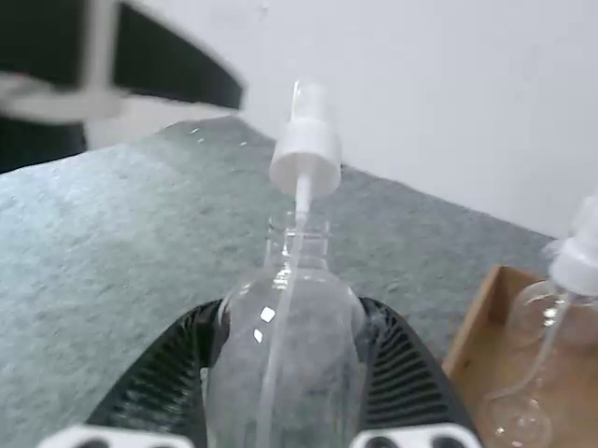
what is the distance from camera to the spot at pixel (277, 103) minus the distance to the bottle at pixel (284, 317)
No need to be exact. Tell me briefly.

By about 51 cm.

Tell me the distance from the viewpoint to the spot at pixel (396, 159). No need to be exact. Tell me briefly.

Depth: 53 cm.

Tell me how far into the scene the spot at pixel (442, 281) sits, measured from the camera. No need to be exact. Tell me briefly.

38 cm or so.

The spot at pixel (462, 278) and the spot at pixel (356, 326): which one is nearer to the camera? Tell me briefly.

the spot at pixel (356, 326)

Identify whichever of the spot at pixel (251, 393) and the spot at pixel (58, 388) lies farther from the camera. Tell me briefly.

The spot at pixel (58, 388) is further.

How far is the spot at pixel (396, 159) from the bottle at pixel (284, 317)? No need to be exact. Tell me briefly.

45 cm or so.

